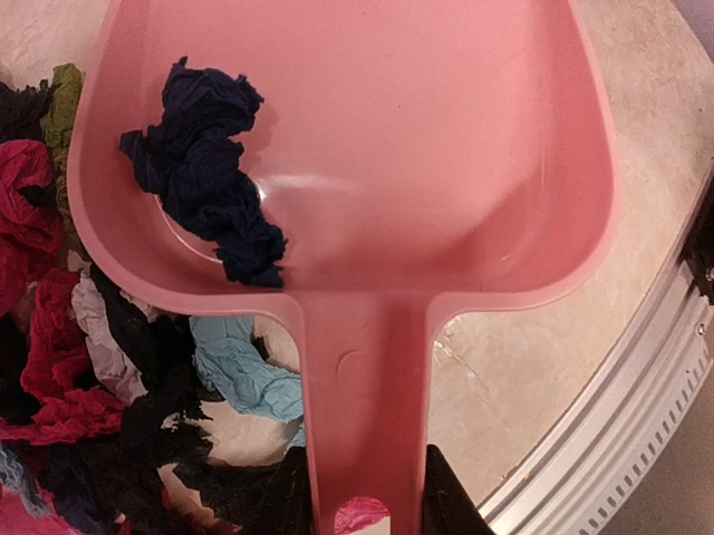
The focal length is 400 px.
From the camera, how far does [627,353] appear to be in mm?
226

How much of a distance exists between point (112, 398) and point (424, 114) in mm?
176

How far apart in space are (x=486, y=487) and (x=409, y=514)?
0.176 m

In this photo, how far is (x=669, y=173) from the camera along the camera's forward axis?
23.6 centimetres

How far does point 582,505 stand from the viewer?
0.722 feet

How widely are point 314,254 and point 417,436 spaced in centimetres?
7.7

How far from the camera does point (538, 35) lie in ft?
0.396

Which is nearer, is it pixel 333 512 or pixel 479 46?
pixel 333 512

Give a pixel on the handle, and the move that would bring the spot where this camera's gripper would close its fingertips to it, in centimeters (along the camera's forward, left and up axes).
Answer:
(367, 390), offset (-2.3, -0.1, 2.8)

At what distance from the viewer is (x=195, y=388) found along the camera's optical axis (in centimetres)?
15.3

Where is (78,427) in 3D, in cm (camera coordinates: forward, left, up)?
(12.0, 11.1, -6.3)

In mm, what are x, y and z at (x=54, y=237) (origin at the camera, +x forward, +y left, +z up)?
(147, 143, 14)

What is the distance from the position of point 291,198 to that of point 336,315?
0.246ft

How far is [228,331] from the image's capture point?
16.9cm

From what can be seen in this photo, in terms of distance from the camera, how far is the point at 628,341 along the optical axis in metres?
0.227

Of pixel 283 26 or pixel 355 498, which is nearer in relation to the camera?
pixel 355 498

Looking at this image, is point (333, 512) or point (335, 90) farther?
point (335, 90)

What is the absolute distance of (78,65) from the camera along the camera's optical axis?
165mm
